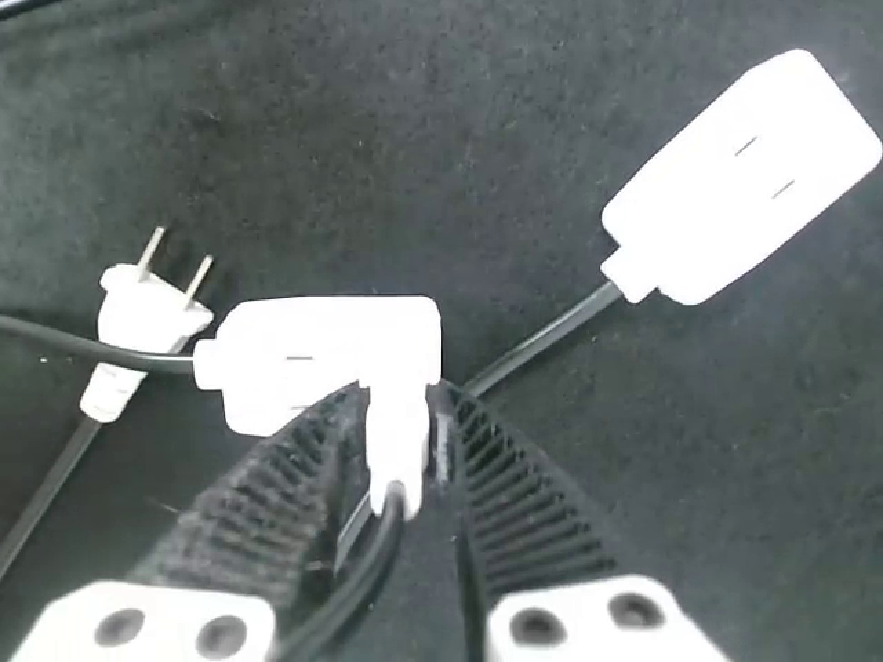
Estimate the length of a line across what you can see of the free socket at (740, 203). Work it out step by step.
Physical span ~ 3.1 cm
Endpoints: (681, 131), (777, 247)
Span in the image = sqrt((777 - 681)**2 + (247 - 131)**2) = 151 px
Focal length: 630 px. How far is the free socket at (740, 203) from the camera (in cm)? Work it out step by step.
Depth = focal length * physical span / span in the image = 630 * 3.1 / 151 = 12.9 cm
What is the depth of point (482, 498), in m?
0.094
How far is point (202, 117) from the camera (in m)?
0.146
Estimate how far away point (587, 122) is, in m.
0.144
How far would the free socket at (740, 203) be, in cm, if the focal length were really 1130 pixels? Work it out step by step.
Depth = focal length * physical span / span in the image = 1130 * 3.1 / 151 = 23.2 cm
